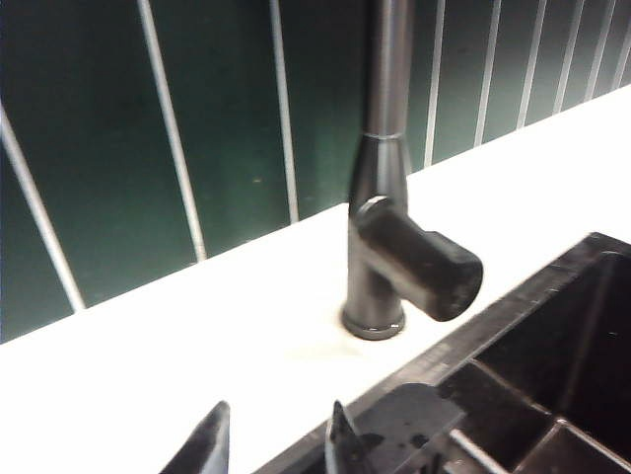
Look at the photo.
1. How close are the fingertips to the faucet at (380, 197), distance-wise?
0.180 m
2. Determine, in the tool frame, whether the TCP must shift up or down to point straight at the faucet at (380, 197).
down
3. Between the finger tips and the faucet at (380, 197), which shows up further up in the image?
the faucet at (380, 197)
